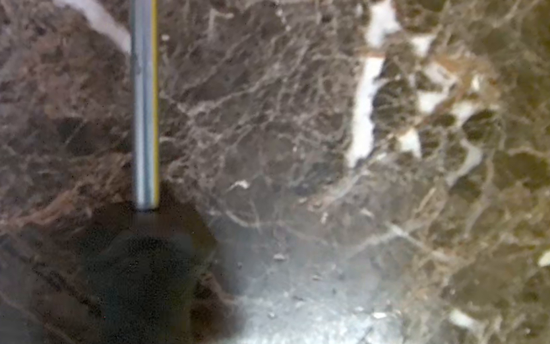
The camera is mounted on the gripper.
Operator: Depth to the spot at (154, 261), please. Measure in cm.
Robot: It's roughly 9.1 cm from the lens.
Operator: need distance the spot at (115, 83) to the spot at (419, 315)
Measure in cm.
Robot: About 9.8 cm apart.
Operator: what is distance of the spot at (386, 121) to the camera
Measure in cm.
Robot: Looks like 12.0 cm.
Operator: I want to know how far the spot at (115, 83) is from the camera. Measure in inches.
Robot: The spot at (115, 83) sits about 3.9 in away.
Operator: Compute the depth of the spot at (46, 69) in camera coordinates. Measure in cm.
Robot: I'd estimate 9.3 cm.
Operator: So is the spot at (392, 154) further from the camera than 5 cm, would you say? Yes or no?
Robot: Yes
